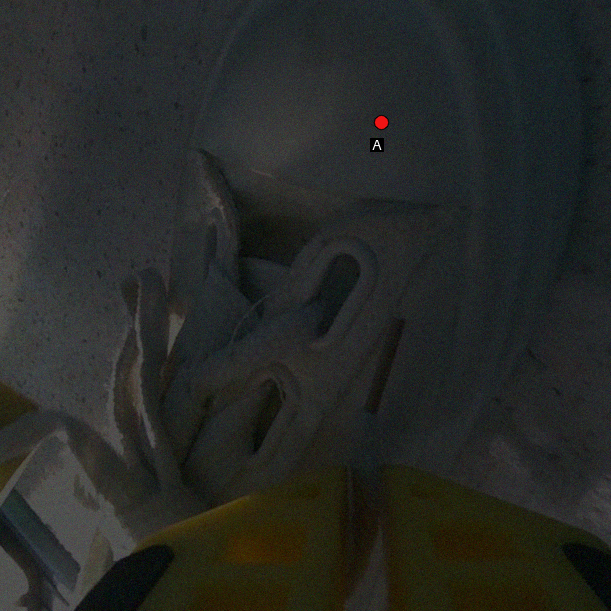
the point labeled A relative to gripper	0.3 cm right, 6.0 cm up, 2.4 cm forward
